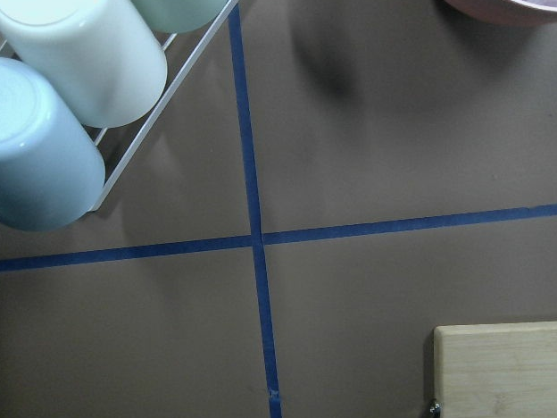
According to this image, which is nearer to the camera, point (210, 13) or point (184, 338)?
point (210, 13)

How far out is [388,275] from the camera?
34.8 centimetres

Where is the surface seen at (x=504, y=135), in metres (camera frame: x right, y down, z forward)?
(0.189, -0.062, 0.346)

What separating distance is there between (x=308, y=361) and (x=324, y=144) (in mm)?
182

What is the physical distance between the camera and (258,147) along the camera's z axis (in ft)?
1.130

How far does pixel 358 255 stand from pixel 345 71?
0.502 feet

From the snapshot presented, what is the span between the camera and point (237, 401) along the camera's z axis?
349 mm

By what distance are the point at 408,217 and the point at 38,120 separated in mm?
272

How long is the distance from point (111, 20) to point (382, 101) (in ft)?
0.722

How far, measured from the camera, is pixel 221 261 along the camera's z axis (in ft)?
1.136

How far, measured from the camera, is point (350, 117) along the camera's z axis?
0.345 meters

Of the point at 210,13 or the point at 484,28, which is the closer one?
the point at 210,13

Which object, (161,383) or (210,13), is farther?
(161,383)

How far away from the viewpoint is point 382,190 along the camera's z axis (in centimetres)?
34.6

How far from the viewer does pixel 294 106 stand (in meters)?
0.344

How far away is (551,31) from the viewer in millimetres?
344

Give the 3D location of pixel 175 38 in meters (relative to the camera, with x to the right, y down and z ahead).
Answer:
(-0.084, -0.139, 0.341)

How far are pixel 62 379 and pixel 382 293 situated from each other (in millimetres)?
278

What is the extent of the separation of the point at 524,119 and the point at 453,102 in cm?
6.2

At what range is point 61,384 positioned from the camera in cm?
34.8

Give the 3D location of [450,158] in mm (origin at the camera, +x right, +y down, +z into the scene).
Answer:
(143, -42, 346)
